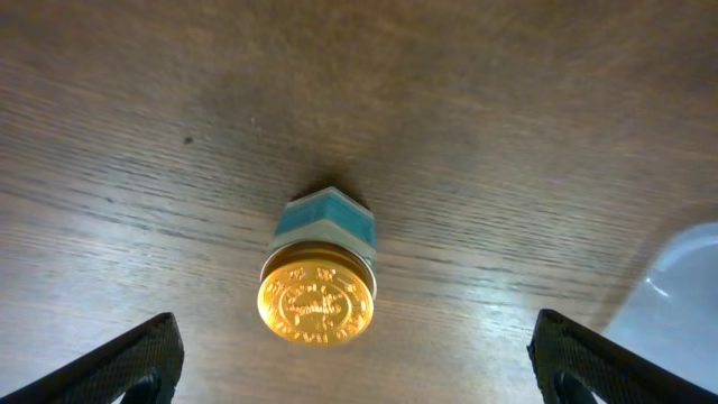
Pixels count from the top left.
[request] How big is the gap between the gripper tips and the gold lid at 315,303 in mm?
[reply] Roughly 27 millimeters
